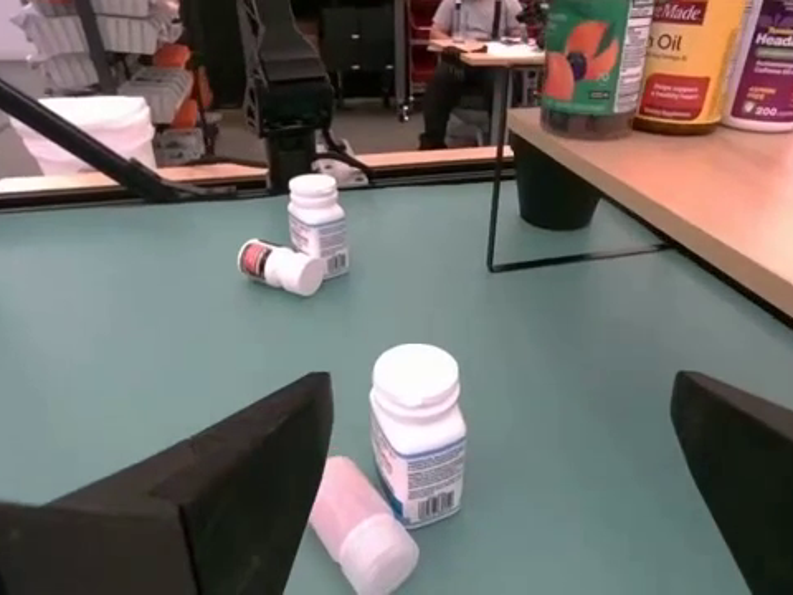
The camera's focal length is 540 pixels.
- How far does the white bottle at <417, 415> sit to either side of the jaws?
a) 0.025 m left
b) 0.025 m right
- a)
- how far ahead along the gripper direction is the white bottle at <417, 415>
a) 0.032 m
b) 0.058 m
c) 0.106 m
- c)
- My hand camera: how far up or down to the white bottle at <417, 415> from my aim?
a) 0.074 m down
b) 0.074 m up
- a)
